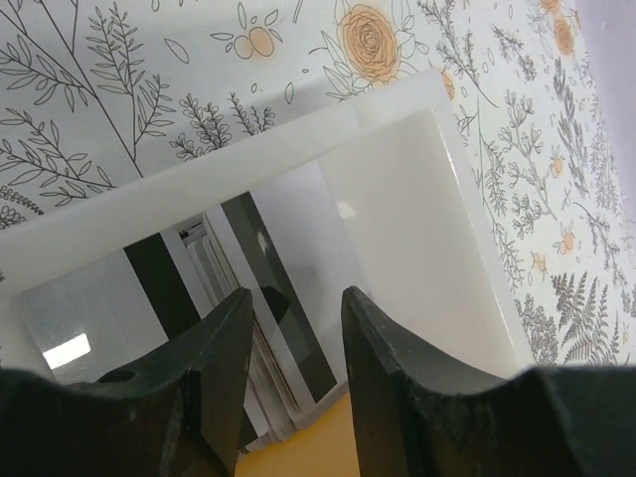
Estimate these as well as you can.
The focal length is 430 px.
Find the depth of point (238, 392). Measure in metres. 0.109 metres
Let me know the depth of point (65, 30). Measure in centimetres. 14.1 centimetres
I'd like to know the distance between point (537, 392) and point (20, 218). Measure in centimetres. 14.9 centimetres
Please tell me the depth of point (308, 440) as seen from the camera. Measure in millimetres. 168 millimetres
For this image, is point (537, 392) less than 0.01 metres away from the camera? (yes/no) no
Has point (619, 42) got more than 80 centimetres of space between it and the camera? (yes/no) no
